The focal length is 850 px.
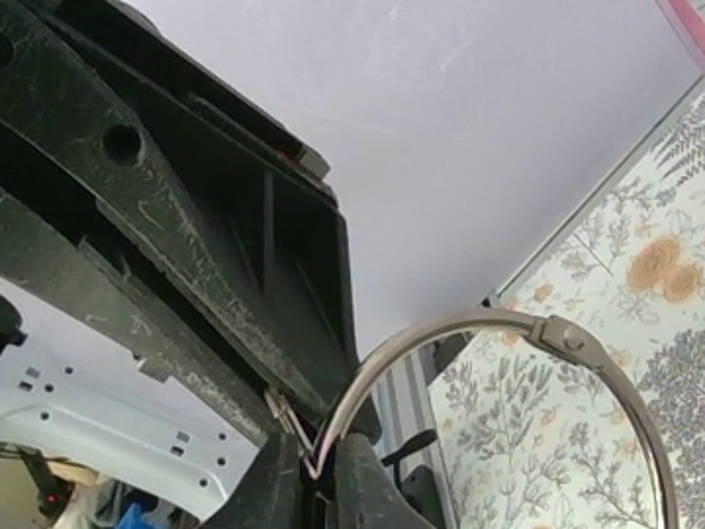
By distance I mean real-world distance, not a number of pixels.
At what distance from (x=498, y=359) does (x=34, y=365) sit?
37.0 cm

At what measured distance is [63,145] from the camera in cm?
18.3

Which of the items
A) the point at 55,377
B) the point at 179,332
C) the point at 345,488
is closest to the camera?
the point at 345,488

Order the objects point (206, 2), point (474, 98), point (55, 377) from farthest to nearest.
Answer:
point (474, 98), point (206, 2), point (55, 377)

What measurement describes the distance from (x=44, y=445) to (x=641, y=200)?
46.9 cm

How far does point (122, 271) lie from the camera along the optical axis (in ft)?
0.602

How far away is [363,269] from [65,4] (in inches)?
26.09

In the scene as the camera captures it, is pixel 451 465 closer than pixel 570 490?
No

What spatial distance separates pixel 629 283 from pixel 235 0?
1.298 ft

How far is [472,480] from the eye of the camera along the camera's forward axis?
63.7 cm

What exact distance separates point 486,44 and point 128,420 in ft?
1.479

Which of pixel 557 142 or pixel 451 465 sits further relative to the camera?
pixel 557 142

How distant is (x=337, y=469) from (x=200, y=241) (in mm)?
73

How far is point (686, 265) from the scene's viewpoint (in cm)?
57.3

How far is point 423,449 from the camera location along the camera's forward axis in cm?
72.2

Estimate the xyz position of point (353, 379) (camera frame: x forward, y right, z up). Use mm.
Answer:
(170, 0, -23)

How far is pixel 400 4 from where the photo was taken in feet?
2.428

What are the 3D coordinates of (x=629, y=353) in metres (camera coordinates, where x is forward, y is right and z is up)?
(0.570, 0.185, -0.060)

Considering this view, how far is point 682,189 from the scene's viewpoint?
627 mm

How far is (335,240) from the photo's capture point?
21.8 cm

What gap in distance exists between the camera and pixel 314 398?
0.166 metres

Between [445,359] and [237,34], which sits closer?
[237,34]

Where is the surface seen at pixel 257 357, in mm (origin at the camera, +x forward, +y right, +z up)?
(170, -19, -19)
